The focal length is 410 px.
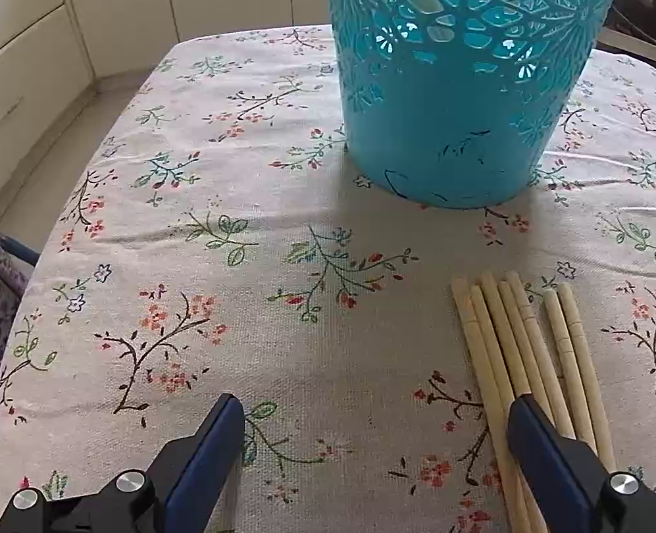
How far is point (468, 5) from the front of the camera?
100 mm

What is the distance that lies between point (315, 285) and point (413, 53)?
92 mm

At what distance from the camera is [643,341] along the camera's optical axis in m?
0.129

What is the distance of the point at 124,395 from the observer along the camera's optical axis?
128 mm

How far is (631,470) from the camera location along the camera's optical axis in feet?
0.322

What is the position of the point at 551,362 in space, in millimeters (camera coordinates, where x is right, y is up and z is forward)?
(81, -35, 129)

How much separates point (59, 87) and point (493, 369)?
57.08 inches

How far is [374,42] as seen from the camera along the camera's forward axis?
0.130 metres

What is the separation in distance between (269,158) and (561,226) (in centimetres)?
15.0

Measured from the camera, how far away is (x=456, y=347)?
136mm

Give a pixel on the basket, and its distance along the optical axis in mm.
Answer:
[474, 29], 106 mm

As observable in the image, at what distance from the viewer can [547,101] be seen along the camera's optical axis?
0.133m

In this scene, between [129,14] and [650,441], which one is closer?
[650,441]

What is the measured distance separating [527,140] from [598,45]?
92.1 centimetres

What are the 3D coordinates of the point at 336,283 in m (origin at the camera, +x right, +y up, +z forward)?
(0.003, -0.007, 0.155)

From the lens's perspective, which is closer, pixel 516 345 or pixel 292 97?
pixel 516 345

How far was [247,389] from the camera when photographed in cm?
12.9

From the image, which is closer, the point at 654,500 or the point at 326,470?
the point at 654,500
